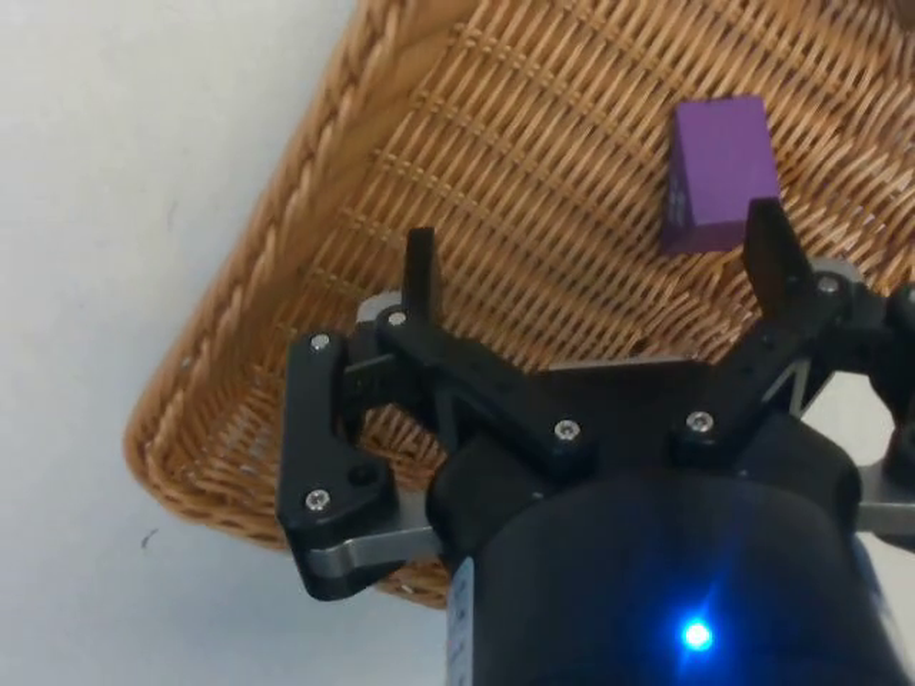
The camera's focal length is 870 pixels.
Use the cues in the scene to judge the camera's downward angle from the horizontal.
roughly 57°
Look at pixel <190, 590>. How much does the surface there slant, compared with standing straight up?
roughly 90°
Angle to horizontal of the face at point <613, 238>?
roughly 9°
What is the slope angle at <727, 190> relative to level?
roughly 47°
